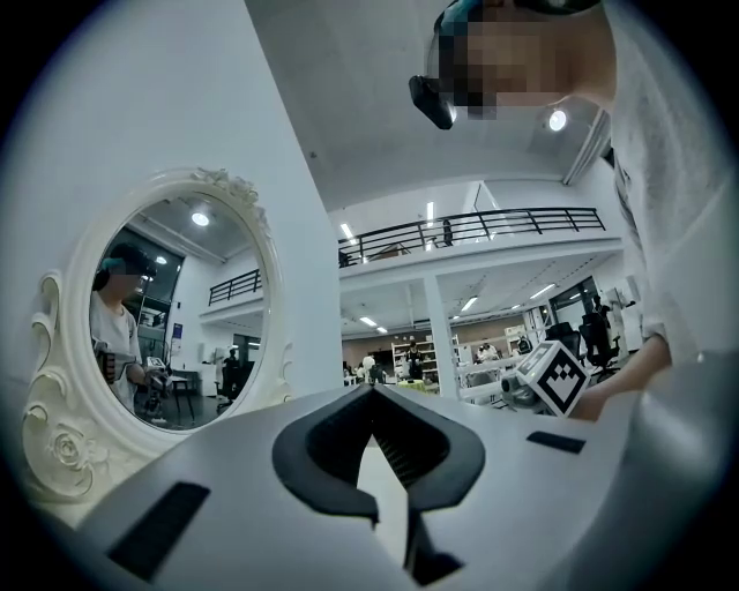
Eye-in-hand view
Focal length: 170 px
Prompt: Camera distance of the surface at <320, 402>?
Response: 7.8 cm.

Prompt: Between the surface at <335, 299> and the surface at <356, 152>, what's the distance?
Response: 382.6 cm.

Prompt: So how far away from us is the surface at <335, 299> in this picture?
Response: 115.3 cm.

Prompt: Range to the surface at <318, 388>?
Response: 68.5 cm.

